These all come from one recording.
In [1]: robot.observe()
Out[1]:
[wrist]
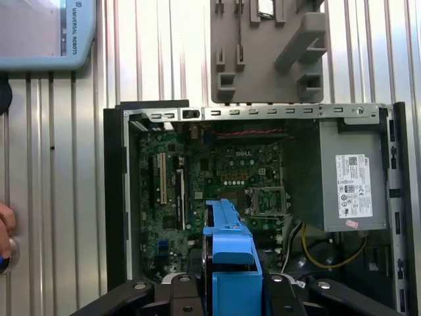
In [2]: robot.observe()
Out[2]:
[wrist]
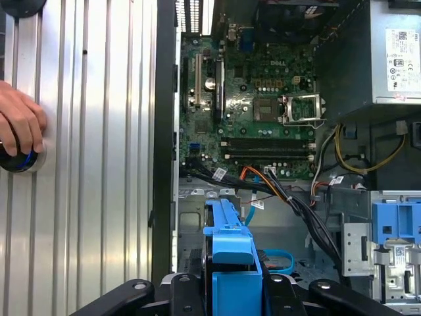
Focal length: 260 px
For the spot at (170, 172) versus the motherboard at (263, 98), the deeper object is the motherboard at (263, 98).
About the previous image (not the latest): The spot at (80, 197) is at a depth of 467 mm.
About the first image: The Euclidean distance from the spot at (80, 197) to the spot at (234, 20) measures 430 mm.
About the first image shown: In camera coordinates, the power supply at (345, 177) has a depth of 322 mm.
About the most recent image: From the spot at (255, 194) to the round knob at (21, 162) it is 375 mm.
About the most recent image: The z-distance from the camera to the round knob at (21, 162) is 414 mm.
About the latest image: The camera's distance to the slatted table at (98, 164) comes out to 455 mm.
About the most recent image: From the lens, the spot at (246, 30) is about 423 mm away.
